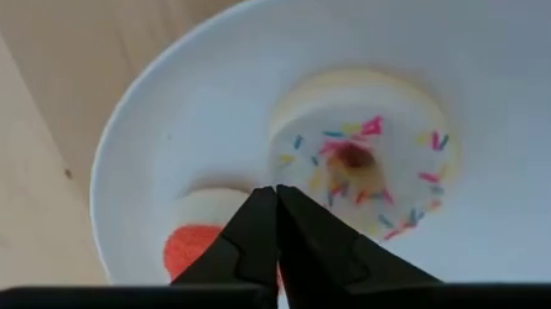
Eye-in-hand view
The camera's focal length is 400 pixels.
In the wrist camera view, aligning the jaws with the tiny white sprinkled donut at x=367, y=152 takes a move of 3.0 cm to the right and 0.7 cm up.
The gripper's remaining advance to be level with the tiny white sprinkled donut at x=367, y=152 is 1.4 cm.
